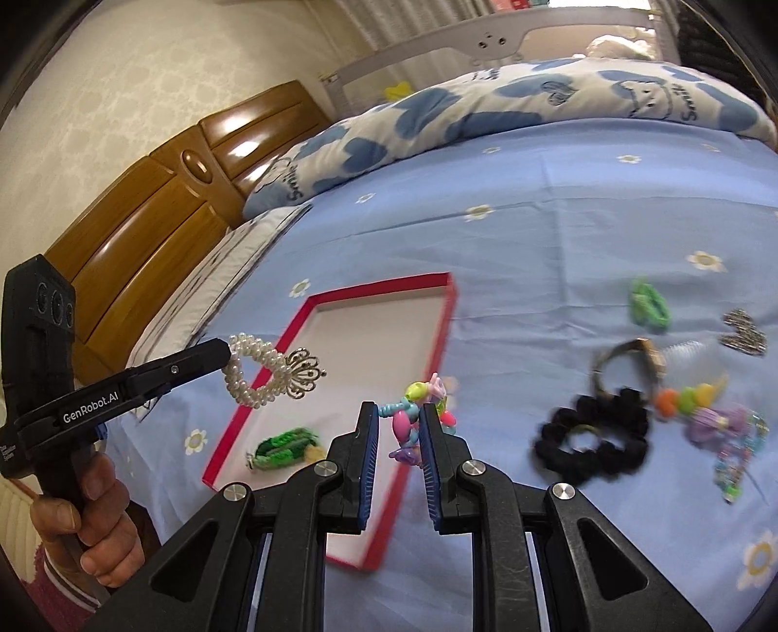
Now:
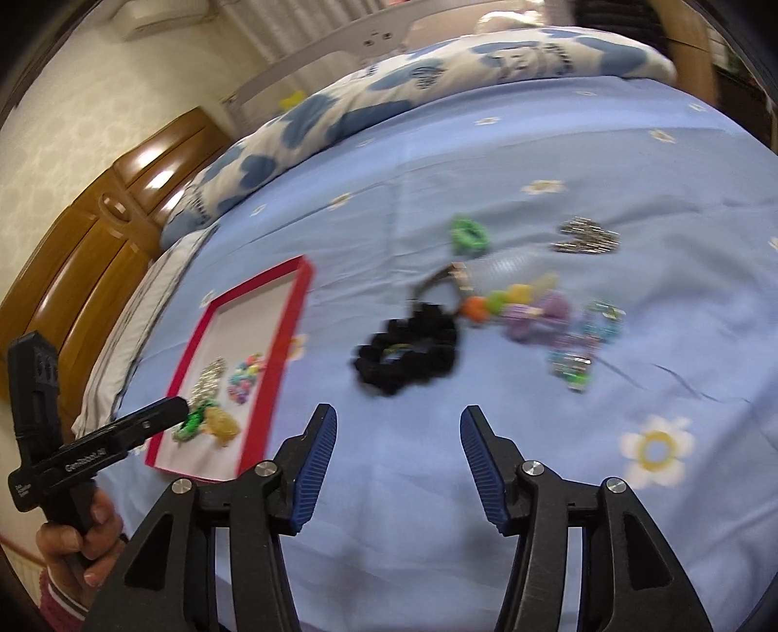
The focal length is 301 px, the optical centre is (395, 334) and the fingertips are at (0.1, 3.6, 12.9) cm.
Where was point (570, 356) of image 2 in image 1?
[730, 467]
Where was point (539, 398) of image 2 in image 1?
[703, 507]
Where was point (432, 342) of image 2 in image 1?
[627, 435]
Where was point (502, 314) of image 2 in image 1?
[692, 416]
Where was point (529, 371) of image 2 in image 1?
[700, 478]
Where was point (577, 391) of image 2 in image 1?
[729, 502]
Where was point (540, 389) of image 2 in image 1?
[705, 498]
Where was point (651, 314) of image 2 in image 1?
out of view
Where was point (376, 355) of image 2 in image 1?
[560, 436]
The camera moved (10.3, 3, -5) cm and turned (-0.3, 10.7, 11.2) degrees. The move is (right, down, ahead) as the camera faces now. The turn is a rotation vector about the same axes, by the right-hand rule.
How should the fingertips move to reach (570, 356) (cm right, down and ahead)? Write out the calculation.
In image 1: (730, 467)
Lens distortion: too large to triangulate
Depth ≈ 17.5 cm
Right of the camera ≈ 11.7 cm
Down from the camera ≈ 1.5 cm
From the fingertips = (right, down, depth) − fingertips = (11.7, 1.5, 17.5) − (0.1, 3.6, 12.9) = (11.6, -2.1, 4.6) cm
If I closed now, would that point be between the fingertips? no
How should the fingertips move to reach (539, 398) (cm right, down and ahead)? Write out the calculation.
In image 1: (703, 507)
Lens distortion: too large to triangulate
Depth ≈ 17.1 cm
Right of the camera ≈ 9.0 cm
Down from the camera ≈ 4.0 cm
From the fingertips = (right, down, depth) − fingertips = (9.0, 4.0, 17.1) − (0.1, 3.6, 12.9) = (8.9, 0.4, 4.2) cm
If I closed now, would that point be between the fingertips? no
